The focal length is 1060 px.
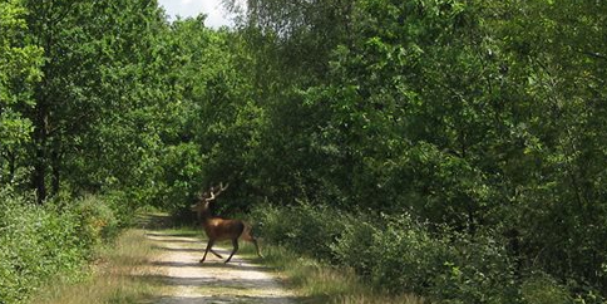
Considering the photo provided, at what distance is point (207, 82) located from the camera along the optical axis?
58.5 meters

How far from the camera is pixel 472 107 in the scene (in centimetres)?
1834

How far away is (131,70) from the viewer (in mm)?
27581

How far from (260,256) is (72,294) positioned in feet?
59.5

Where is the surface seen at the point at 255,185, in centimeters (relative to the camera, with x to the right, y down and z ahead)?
(-230, 158, 5014)

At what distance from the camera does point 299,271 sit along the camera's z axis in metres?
28.2

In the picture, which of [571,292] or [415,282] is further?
[415,282]

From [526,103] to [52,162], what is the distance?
1627cm

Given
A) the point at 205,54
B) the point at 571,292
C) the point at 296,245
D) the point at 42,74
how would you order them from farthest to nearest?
1. the point at 205,54
2. the point at 296,245
3. the point at 42,74
4. the point at 571,292

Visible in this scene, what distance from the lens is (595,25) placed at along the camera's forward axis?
1319 centimetres

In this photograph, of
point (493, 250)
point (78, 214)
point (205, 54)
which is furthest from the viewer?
point (205, 54)

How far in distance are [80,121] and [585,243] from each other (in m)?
17.3

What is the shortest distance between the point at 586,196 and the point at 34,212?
1254cm

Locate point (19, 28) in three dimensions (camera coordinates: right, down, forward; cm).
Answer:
(-614, -267, 2267)

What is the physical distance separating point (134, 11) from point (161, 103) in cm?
413

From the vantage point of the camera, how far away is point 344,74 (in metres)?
28.6

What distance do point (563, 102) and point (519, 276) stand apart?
2375mm

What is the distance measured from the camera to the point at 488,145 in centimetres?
1786

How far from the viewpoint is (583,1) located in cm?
1353

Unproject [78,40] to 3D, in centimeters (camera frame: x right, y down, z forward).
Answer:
(-558, -275, 2607)

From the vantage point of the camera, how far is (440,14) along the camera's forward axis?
20.4m

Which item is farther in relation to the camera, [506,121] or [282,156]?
[282,156]
